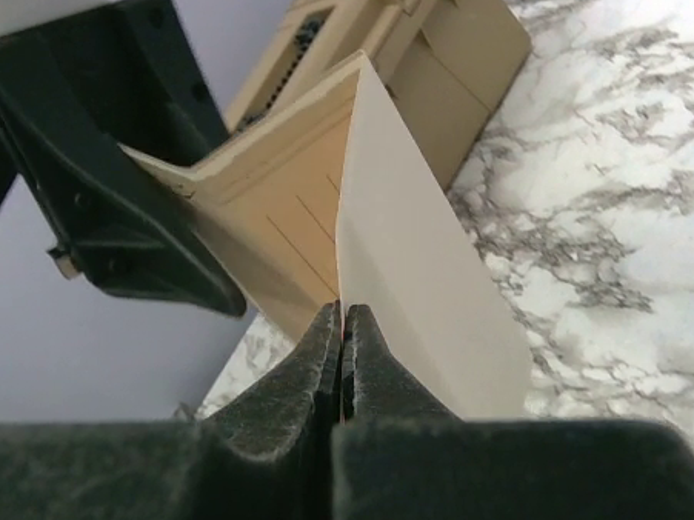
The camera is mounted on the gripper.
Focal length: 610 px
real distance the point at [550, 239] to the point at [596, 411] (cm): 16.8
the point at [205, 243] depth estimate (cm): 21.4
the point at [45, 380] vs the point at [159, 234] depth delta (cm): 63.8
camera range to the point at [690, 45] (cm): 51.7
